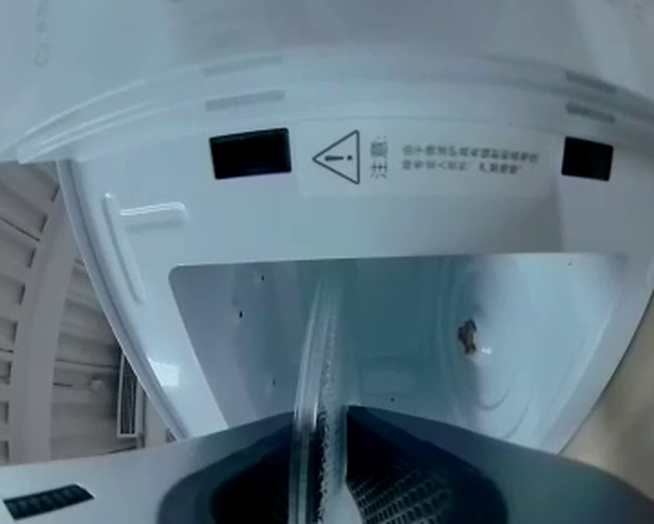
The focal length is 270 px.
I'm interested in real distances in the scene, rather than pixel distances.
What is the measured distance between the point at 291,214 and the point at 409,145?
0.121 feet

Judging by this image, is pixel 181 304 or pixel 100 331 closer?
pixel 181 304

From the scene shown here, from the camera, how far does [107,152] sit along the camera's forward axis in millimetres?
67

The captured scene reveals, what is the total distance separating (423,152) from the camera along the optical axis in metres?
0.067

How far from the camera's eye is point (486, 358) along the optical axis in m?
0.216

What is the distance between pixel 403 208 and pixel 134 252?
8.8 cm

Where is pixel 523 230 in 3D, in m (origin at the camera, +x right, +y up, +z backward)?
(0.061, 0.011, -0.074)

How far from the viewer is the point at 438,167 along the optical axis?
6.8cm

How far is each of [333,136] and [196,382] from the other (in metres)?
0.108

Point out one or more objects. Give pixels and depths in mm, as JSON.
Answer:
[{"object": "small hub", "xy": [470, 338], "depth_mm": 242}]

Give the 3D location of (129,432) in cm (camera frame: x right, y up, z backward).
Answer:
(-158.8, -132.5, -167.2)

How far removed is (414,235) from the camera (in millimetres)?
77

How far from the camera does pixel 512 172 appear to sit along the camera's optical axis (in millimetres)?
67

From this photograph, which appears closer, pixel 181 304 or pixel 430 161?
pixel 430 161

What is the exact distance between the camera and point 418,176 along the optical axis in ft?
0.229

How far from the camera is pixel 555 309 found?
12.5cm

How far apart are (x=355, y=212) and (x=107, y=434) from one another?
2.917m

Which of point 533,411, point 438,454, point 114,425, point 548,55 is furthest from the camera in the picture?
point 114,425
